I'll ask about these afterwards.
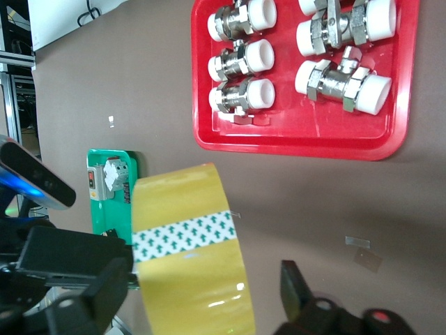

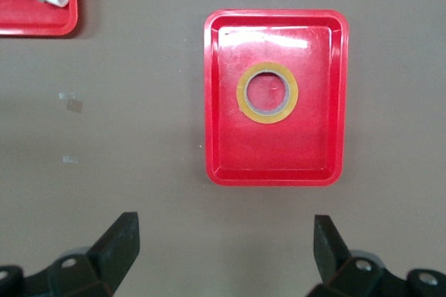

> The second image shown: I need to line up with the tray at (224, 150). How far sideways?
Left 3.4 cm
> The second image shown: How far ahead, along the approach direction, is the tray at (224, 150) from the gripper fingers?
42.8 cm
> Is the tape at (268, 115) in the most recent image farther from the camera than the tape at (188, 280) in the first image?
Yes
